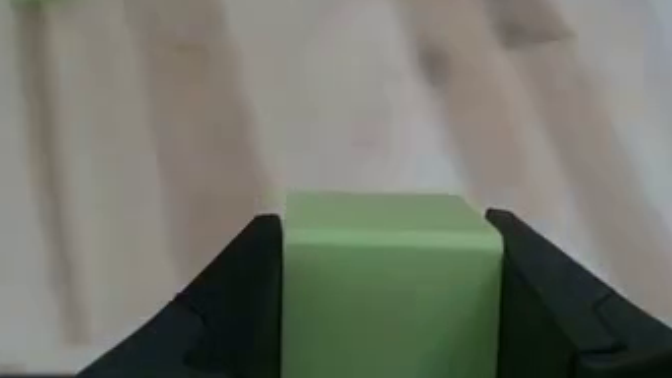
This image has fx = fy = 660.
(1) whats closer to the camera the surface at x=421, y=289 or the surface at x=169, y=295
Solution: The surface at x=421, y=289 is closest.
(2) What distance is the green cube block at x=388, y=303 from the camera at?
Solution: About 9.1 cm from the camera.
(3) Can you measure the green cube block at x=388, y=303 to the surface at x=528, y=155?
Solution: That's roughly 24.3 cm.
(4) Distance of the surface at x=528, y=155 from the lens?
Solution: 31.6 cm from the camera.
(5) Camera distance of the surface at x=21, y=257?
Solution: It's 28.5 cm away.
(6) Distance between the surface at x=197, y=7 and the surface at x=421, y=289 please
Solution: Estimated: 27.5 cm.
